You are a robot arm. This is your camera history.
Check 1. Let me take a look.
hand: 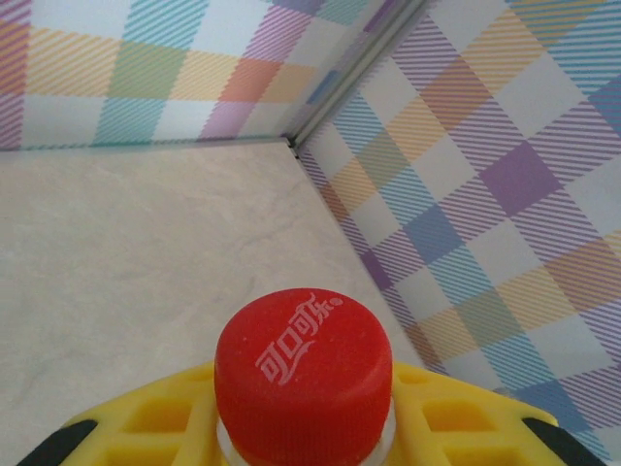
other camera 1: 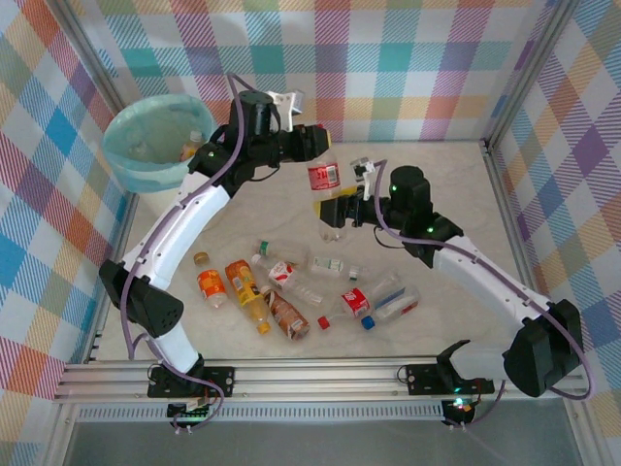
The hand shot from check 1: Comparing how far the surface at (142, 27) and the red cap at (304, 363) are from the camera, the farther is the surface at (142, 27).
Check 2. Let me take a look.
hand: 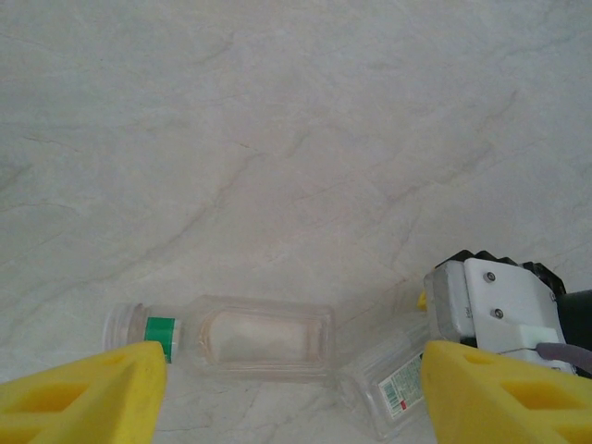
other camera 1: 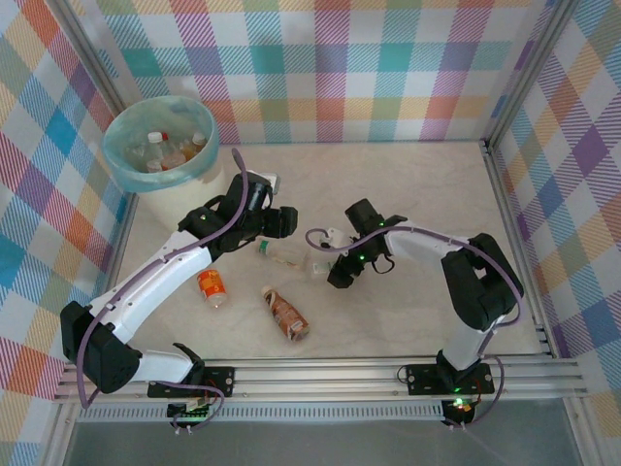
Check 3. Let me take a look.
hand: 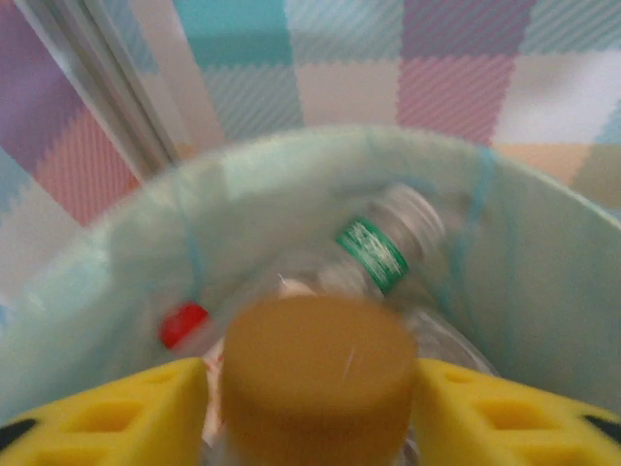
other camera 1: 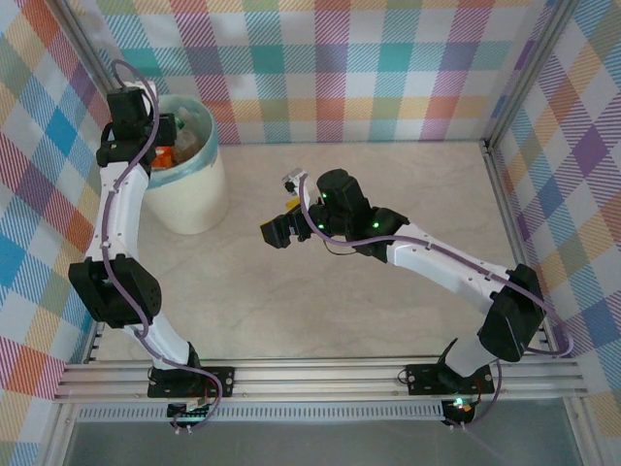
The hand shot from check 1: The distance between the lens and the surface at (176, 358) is 449 millimetres.
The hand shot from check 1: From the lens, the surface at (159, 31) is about 445 millimetres away.
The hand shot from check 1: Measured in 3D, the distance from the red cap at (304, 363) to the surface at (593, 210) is 635 millimetres.
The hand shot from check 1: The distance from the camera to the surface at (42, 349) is 379 millimetres.
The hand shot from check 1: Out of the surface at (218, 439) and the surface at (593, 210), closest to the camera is the surface at (218, 439).
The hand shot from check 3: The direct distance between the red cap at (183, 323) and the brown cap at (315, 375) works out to 162 millimetres.
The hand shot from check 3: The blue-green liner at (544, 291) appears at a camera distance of 172 millimetres.
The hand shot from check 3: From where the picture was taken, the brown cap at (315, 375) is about 78 millimetres away.
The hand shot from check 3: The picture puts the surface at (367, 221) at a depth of 213 millimetres.
